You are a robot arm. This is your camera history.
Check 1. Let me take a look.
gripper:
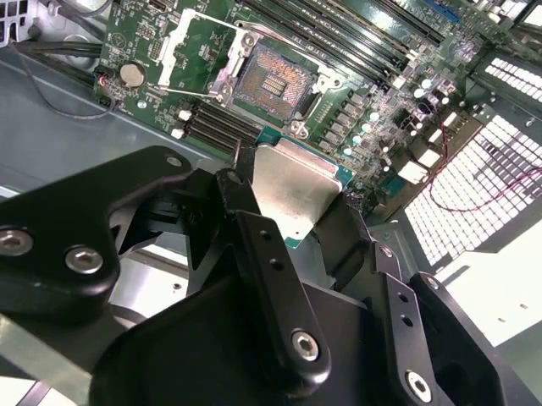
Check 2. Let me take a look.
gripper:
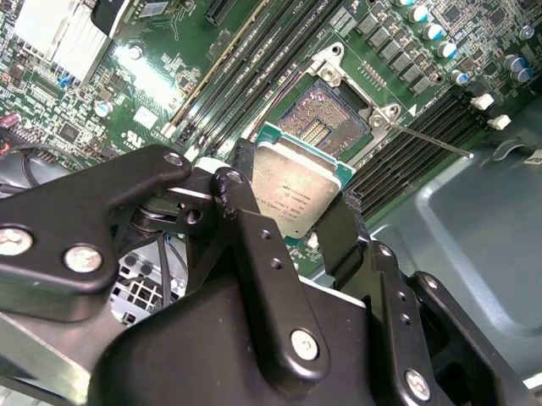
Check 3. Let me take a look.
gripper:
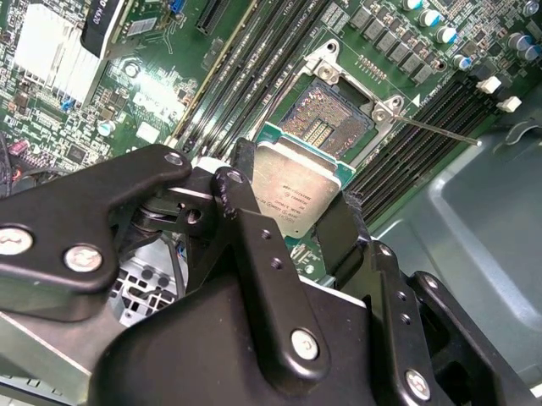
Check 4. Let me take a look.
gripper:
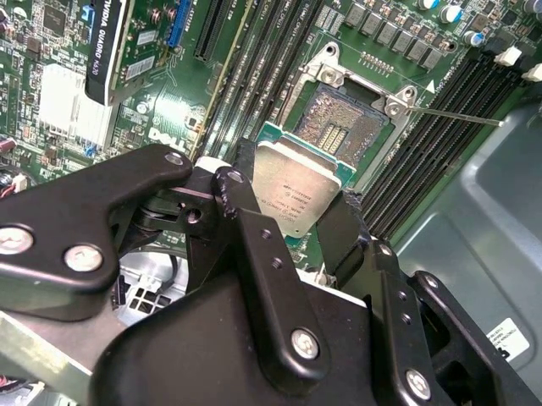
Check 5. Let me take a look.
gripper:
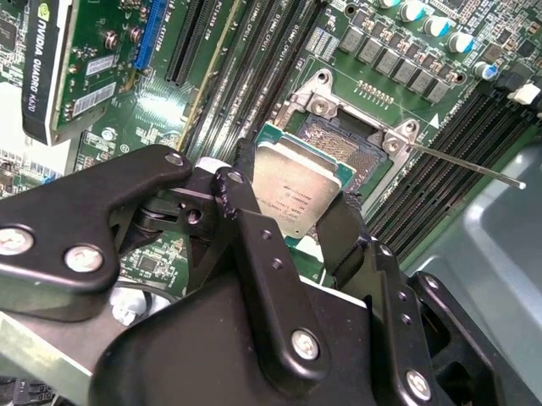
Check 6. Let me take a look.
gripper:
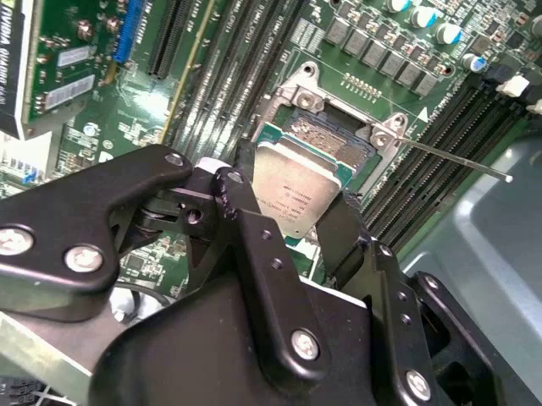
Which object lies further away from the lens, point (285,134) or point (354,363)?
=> Point (285,134)
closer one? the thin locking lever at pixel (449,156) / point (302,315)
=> Point (302,315)
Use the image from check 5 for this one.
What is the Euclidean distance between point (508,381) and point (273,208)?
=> 10.4 cm
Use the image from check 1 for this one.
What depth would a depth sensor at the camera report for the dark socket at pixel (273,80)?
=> 29.3 cm
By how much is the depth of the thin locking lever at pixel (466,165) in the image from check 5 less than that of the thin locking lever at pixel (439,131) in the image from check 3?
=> 8.6 cm
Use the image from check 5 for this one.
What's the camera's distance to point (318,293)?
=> 8.8 cm
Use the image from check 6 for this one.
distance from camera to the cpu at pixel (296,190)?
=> 15.2 cm
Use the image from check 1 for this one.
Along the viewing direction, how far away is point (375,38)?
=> 27.0 cm
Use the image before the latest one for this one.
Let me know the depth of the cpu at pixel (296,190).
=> 15.2 cm
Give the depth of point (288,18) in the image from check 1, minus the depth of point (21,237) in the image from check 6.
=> 20.5 cm
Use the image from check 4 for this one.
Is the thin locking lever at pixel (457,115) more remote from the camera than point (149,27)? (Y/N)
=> Y
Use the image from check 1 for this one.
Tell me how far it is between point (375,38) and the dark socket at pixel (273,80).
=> 9.0 cm
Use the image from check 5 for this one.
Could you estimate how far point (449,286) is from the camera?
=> 19.8 cm
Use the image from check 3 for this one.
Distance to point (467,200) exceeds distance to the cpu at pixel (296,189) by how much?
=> 6.8 cm
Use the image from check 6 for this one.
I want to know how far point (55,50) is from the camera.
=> 11.0 cm
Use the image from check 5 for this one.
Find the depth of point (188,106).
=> 18.4 cm
